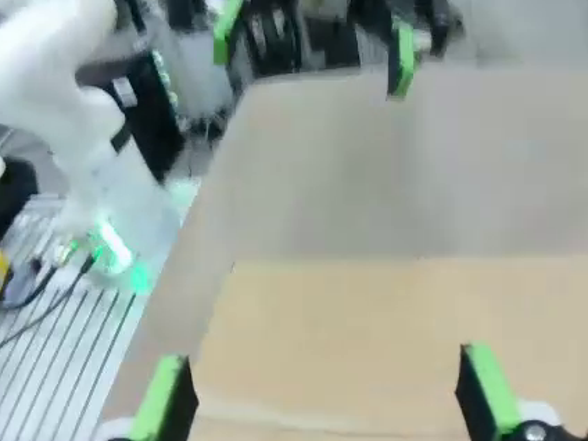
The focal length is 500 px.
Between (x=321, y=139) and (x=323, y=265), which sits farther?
(x=321, y=139)

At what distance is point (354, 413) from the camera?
0.253m

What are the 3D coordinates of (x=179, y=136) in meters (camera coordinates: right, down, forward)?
(-0.547, -0.400, 2.335)

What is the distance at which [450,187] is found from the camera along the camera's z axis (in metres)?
0.512

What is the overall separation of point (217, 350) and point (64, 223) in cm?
48.9

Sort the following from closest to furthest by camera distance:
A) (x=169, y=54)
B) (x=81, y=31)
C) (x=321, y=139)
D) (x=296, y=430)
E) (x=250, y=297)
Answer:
1. (x=296, y=430)
2. (x=250, y=297)
3. (x=81, y=31)
4. (x=321, y=139)
5. (x=169, y=54)

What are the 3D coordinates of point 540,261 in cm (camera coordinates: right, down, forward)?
(16.0, 2.7, 29.9)

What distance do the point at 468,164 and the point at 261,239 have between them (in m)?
0.242

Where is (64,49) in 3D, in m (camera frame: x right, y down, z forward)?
(-0.264, -0.196, 0.512)

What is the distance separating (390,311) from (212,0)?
0.677 feet

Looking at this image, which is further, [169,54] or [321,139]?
[169,54]

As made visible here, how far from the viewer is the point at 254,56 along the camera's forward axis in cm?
217.4

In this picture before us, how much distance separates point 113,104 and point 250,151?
7.64 inches

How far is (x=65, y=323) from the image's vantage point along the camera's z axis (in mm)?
662

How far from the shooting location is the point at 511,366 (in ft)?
0.828

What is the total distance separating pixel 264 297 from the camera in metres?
0.330

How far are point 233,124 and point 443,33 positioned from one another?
1.544 ft

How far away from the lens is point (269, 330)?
12.13 inches

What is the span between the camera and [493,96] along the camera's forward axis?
623 millimetres

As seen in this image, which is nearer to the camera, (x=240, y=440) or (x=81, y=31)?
(x=240, y=440)

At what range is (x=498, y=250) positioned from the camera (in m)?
0.439

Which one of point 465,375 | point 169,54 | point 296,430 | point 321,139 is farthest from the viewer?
point 169,54
